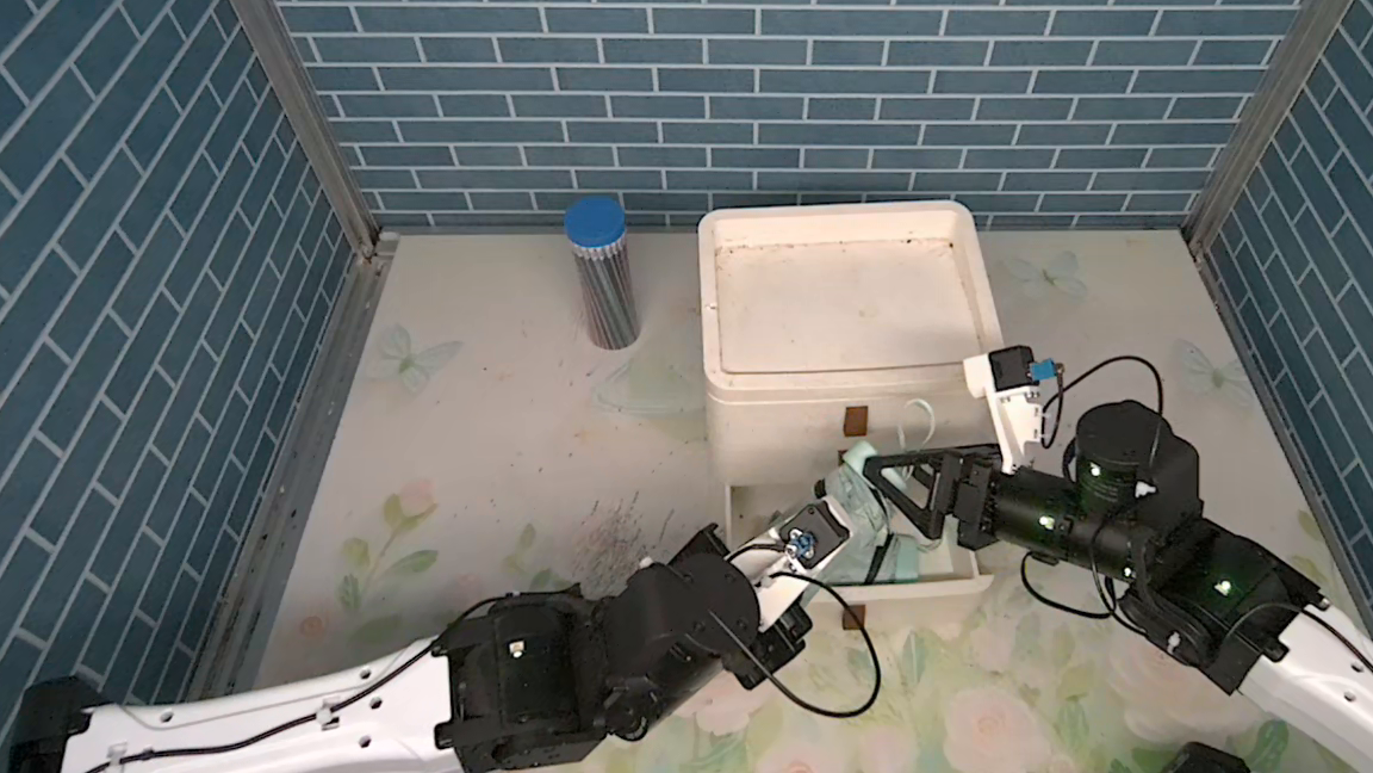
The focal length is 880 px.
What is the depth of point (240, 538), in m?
0.984
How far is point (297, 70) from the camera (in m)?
1.046
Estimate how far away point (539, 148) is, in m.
1.161
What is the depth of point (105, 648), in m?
0.767
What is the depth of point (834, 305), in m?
0.841
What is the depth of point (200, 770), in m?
0.429
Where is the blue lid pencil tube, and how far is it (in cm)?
(595, 227), 96.1 cm
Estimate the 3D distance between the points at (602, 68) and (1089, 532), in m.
0.766
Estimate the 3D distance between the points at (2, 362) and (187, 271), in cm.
23.3
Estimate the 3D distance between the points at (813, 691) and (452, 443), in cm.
49.6
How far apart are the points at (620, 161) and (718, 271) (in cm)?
39.4
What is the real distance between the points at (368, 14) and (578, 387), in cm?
49.5
